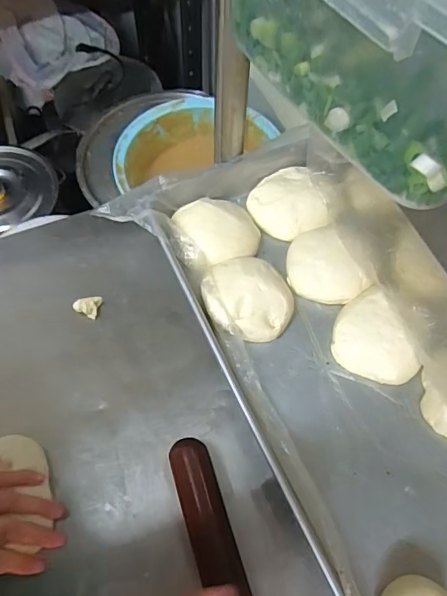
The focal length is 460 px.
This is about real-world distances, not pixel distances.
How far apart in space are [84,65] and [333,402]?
146.6 cm

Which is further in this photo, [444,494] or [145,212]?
[145,212]

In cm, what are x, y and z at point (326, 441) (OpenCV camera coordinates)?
(10.8, 15.3, 46.7)

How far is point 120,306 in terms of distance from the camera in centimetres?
55.4

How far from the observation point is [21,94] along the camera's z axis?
5.458 feet

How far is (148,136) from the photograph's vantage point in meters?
1.103

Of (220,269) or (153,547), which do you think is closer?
(153,547)

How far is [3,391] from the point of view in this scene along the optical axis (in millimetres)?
506

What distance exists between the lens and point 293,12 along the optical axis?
240 millimetres

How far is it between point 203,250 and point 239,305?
3.39 inches

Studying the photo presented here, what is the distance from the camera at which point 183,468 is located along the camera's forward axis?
1.422ft

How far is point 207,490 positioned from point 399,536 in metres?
0.196

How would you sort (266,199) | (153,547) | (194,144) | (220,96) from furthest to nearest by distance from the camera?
(194,144), (266,199), (220,96), (153,547)

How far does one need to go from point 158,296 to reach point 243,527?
0.924 feet

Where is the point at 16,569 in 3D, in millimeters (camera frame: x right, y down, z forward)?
(-187, 245, 381)

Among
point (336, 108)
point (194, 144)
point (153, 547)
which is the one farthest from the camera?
point (194, 144)

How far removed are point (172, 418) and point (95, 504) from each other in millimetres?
116

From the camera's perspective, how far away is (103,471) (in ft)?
1.489

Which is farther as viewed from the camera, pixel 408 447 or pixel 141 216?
pixel 141 216

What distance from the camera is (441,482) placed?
45.6cm

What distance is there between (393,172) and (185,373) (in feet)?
1.099

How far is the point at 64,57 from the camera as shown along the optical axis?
1574 millimetres

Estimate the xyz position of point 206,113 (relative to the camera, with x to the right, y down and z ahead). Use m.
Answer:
(-0.041, -0.414, 1.111)
